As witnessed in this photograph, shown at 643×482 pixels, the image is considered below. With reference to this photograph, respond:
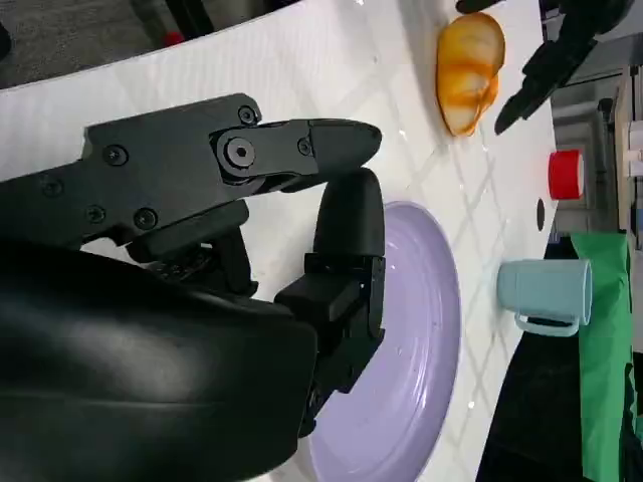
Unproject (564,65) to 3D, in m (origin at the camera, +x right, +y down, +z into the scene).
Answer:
(0.203, -0.145, 0.325)

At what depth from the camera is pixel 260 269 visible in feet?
0.772

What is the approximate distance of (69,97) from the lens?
6.21 inches

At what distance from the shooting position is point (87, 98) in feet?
0.534

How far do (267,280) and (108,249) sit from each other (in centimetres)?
9.7

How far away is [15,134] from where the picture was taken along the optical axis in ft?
0.475

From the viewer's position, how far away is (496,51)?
38.4cm

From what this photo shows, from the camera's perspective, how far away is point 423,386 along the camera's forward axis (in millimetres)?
367

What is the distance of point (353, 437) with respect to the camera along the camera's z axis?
0.292 meters

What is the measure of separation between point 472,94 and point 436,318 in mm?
229

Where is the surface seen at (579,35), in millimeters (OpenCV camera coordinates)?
(211, -167, 319)

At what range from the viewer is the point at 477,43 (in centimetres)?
38.3

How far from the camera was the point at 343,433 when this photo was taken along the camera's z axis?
0.926 ft

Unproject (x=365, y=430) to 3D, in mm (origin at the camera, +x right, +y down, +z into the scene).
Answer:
(34, 150, 305)
